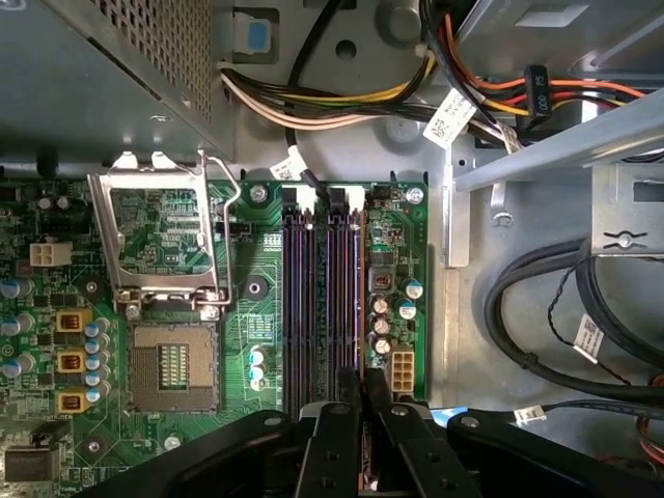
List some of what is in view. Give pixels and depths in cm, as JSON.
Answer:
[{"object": "motherboard", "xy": [114, 312], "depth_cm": 18.7}]

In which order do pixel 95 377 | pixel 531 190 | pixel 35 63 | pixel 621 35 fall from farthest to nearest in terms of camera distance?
pixel 531 190, pixel 95 377, pixel 621 35, pixel 35 63

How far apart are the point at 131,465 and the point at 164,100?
0.169 metres

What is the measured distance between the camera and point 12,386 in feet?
0.612

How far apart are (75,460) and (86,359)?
51 mm

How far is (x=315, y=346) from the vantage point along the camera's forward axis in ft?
0.610

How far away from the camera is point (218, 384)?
0.189m

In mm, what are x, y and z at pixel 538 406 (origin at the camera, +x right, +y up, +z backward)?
(98, -73, -194)

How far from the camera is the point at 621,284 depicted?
206 millimetres

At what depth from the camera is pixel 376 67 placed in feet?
0.645

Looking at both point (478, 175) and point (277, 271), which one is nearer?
point (478, 175)

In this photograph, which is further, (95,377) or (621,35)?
(95,377)

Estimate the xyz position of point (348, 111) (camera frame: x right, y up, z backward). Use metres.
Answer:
(0.007, 0.066, -0.189)

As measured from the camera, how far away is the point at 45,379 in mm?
187

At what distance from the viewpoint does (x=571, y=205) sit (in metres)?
0.204

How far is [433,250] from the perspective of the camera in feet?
0.657

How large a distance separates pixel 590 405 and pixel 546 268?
0.065 meters

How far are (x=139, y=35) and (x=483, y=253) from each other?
0.568ft
